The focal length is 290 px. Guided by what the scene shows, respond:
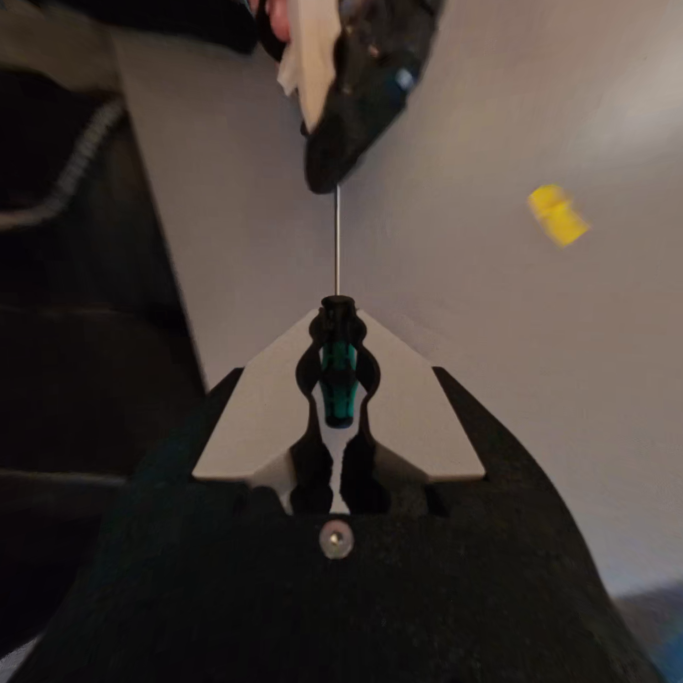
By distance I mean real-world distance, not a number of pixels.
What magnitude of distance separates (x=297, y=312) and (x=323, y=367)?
0.452 feet

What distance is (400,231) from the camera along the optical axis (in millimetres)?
263

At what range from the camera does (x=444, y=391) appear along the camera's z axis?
0.09 metres

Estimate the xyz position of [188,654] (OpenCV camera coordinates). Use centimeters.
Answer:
(-2.0, 4.2, 3.8)

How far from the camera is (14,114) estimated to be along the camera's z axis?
26.1 cm

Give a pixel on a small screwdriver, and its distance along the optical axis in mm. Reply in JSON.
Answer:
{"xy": [337, 384], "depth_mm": 132}

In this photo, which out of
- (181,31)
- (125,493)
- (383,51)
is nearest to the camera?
(125,493)

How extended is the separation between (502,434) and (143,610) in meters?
0.08

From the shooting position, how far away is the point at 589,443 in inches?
10.20

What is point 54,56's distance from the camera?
0.28 metres

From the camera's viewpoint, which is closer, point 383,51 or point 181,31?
point 383,51

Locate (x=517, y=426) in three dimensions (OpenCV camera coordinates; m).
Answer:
(0.160, 0.077, 0.260)

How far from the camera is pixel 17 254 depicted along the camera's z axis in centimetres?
25.7

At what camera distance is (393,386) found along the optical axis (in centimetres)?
8.7

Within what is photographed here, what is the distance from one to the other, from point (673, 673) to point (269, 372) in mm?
464

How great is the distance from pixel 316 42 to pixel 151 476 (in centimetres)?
19.3

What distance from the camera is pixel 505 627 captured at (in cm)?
4.0

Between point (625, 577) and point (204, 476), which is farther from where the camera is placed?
point (625, 577)
